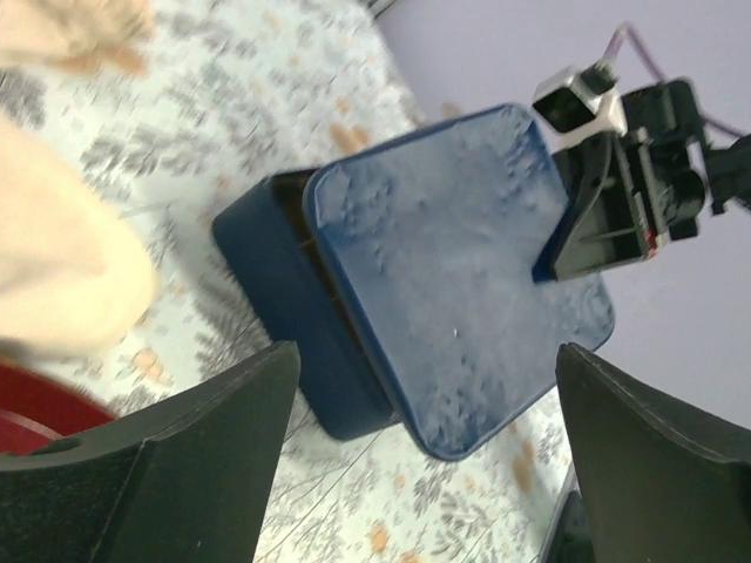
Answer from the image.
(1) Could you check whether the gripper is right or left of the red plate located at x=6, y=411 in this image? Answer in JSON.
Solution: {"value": "right"}
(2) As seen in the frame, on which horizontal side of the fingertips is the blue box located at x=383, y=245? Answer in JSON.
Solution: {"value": "left"}
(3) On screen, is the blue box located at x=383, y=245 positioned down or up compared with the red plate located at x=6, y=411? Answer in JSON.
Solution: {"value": "up"}
